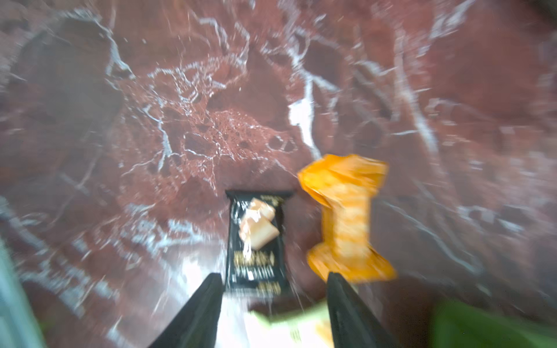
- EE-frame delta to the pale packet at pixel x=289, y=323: 1.0 centimeters right, then 6.3 centimeters down, then 1.6 centimeters forward.
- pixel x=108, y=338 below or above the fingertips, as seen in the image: Below.
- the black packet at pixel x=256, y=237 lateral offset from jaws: 1.4 centimeters left.
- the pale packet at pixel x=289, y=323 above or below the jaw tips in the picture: Below.
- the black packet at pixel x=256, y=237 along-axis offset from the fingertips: 4.6 centimeters.
